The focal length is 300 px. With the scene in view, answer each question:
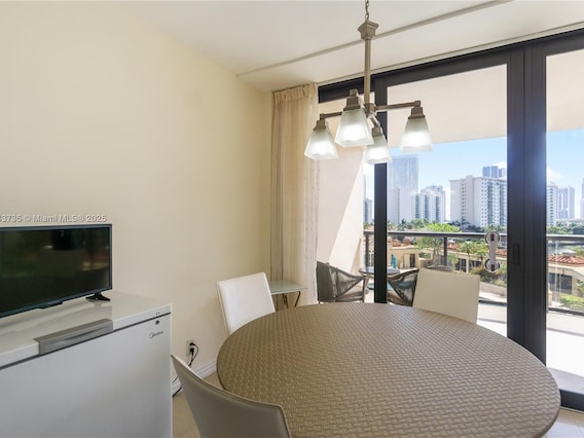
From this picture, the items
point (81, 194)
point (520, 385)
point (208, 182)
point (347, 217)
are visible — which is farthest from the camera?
point (347, 217)

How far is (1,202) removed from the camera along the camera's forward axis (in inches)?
58.8

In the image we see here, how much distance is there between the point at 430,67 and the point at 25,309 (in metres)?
3.11

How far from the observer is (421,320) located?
161cm

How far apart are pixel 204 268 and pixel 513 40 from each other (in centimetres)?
294

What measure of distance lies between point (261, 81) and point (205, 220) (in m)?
1.47

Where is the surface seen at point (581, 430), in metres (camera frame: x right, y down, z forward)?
(1.86, 1.36, 1.88)

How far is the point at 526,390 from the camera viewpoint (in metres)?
0.96

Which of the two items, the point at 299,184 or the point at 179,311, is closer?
the point at 179,311

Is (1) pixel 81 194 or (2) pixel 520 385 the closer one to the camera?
(2) pixel 520 385

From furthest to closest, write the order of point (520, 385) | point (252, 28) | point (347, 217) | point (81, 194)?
1. point (347, 217)
2. point (252, 28)
3. point (81, 194)
4. point (520, 385)

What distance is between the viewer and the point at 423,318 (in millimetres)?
1639

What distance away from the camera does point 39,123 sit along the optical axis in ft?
5.34

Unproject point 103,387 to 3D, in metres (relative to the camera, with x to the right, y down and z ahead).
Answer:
(-0.83, 0.74, 1.37)

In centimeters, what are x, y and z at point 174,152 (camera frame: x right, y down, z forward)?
(-89, -50, 234)

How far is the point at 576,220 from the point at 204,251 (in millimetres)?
2846

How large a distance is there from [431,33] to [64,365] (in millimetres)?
2818

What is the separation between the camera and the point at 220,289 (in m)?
1.88

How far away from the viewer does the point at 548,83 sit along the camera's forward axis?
7.12 feet

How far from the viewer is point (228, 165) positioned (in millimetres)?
2845

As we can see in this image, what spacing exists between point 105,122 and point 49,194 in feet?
1.78

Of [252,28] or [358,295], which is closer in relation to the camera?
[252,28]

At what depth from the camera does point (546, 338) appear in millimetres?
2200
